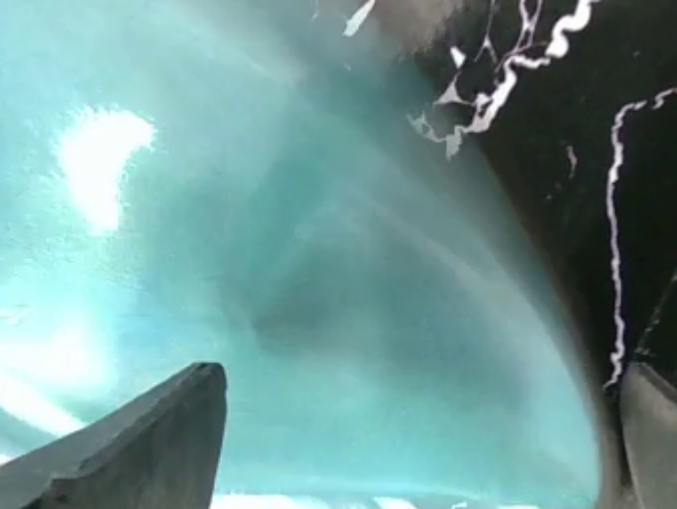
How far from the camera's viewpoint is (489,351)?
0.181 m

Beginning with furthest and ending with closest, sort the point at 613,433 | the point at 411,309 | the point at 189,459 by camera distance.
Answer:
the point at 411,309 > the point at 613,433 > the point at 189,459

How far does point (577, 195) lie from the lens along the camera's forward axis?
0.162 m

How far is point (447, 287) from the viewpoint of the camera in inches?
7.23

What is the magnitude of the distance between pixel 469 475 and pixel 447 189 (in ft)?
0.233

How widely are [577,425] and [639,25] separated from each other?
0.289 ft

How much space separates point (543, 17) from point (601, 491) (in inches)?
4.21

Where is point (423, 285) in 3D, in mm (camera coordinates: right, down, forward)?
(21, 7, 187)

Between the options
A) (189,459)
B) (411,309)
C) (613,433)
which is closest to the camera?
(189,459)

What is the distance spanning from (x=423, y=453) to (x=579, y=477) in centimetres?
4.0

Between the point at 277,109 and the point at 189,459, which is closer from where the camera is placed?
the point at 189,459

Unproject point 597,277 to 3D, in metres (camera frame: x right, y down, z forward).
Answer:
(0.056, 0.005, 0.163)

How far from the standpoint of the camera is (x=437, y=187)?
184mm

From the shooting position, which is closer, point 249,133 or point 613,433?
point 613,433

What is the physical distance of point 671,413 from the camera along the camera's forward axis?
114 mm

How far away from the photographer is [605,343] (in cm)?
16.5

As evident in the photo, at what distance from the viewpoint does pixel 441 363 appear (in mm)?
188

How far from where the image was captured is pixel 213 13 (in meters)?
0.216

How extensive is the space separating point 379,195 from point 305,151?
22 mm

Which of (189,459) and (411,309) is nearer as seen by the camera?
(189,459)

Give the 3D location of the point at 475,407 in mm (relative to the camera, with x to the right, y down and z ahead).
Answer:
(33, 37, 186)

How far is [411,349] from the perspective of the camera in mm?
191
